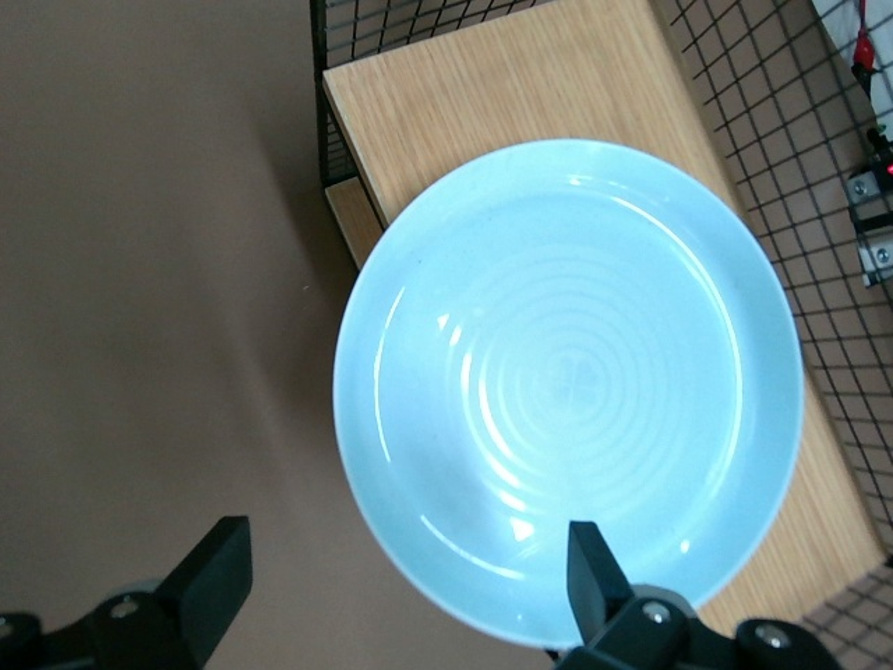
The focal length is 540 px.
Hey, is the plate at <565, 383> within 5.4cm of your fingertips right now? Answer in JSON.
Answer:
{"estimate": false}
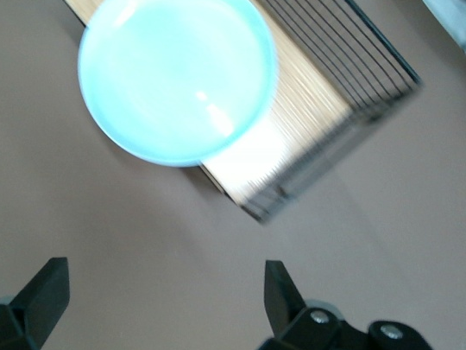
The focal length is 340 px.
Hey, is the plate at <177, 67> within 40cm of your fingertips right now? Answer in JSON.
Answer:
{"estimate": true}
